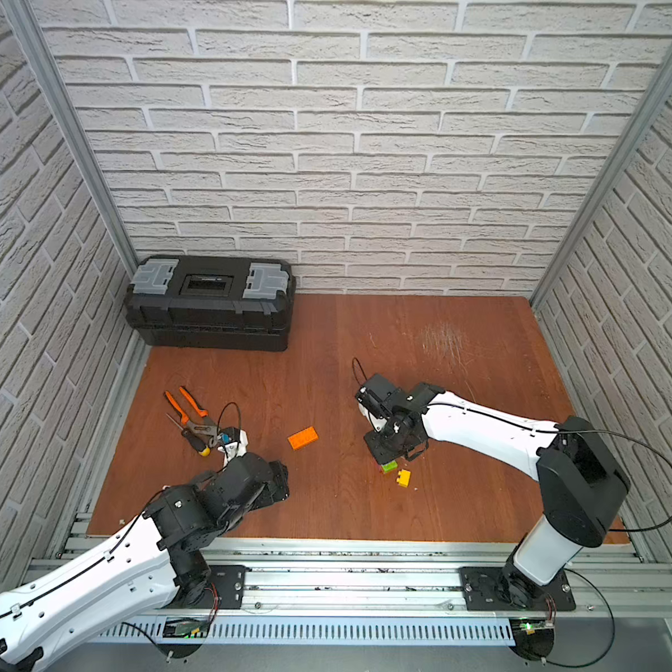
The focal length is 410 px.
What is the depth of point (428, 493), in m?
0.87
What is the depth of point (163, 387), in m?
1.04
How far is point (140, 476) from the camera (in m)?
0.90
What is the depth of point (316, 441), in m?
0.95
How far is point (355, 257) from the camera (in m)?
1.16
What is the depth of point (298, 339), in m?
1.14
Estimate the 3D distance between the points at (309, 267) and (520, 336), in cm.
63.6
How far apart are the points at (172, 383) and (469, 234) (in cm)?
88.1
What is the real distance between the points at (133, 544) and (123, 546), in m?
0.01
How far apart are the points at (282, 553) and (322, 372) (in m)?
0.44
